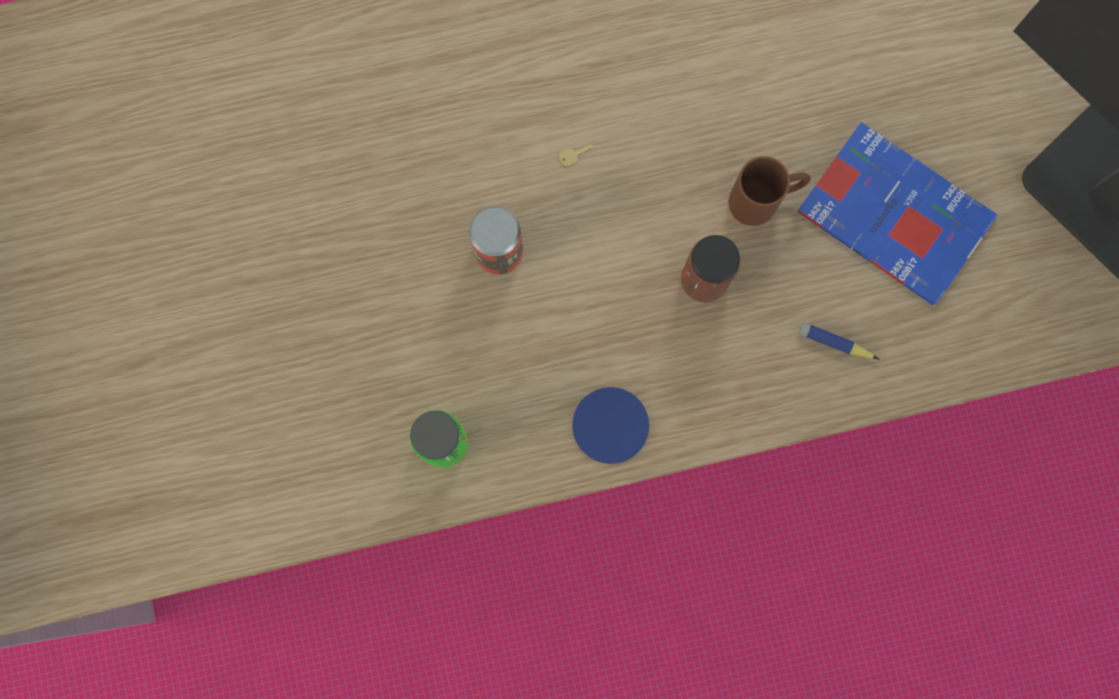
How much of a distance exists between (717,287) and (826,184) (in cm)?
24.8

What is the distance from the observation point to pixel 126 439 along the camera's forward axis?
5.836 feet

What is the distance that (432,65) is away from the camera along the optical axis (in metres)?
1.856

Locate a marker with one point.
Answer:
[833,341]

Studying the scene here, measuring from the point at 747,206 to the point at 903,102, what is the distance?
296 millimetres

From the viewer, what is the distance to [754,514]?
2.649 m

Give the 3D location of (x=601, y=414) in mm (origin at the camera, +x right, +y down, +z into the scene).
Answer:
(56, 86, 1779)

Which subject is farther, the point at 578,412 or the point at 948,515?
the point at 948,515

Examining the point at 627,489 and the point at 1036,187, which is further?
the point at 627,489

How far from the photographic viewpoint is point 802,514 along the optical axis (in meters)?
2.649

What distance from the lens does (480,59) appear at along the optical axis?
1857 mm

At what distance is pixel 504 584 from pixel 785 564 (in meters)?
0.552

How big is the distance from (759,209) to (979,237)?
319mm

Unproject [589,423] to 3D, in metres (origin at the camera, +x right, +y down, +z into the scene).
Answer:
(0.040, 0.098, 1.777)

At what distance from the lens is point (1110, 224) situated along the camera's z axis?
71.30 inches

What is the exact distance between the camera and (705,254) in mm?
1677

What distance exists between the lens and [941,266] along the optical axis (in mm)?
1802

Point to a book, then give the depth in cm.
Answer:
(897,213), 181.4 cm
